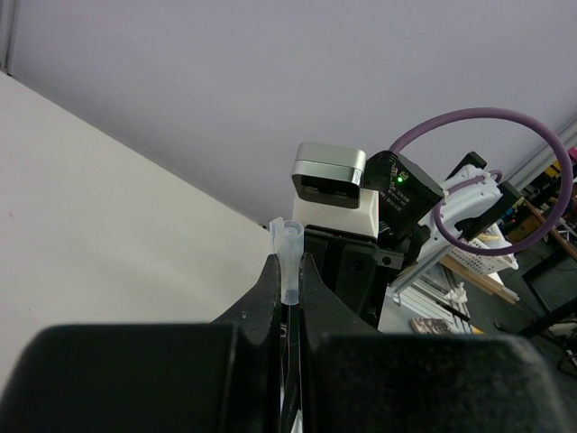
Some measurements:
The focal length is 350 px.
Of the two, the surface at (224,184) and the surface at (555,336), the one nearest the camera is the surface at (224,184).
From where the picture was taken, the surface at (41,167) is about 57.5cm away.
In camera coordinates, the surface at (556,15) has a depth of 58.1cm.
The distance between the lens and the surface at (419,73) is 65.1cm.
Relative to the camera, the surface at (486,122) sits at a depth of 68.5cm.
The camera sees the surface at (524,53) at a depth of 61.4cm.
A straight line from the surface at (556,15) to the surface at (555,336) would be 423.0cm long.
